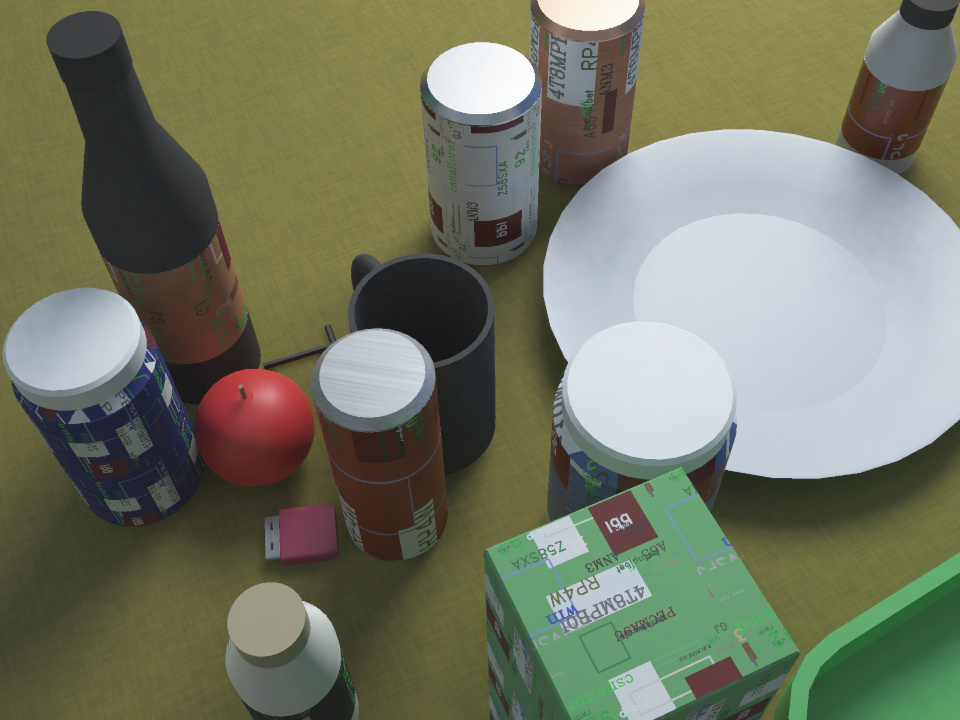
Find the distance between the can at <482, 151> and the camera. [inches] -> ~23.2 inches.
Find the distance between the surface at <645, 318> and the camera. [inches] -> ~25.2 inches.
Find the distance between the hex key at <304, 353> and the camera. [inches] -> ~24.9 inches.
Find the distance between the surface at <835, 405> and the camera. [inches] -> ~23.7 inches.
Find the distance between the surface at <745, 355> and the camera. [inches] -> ~24.6 inches.
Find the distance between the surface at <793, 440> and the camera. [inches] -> ~22.9 inches.
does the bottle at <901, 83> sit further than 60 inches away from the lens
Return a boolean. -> False
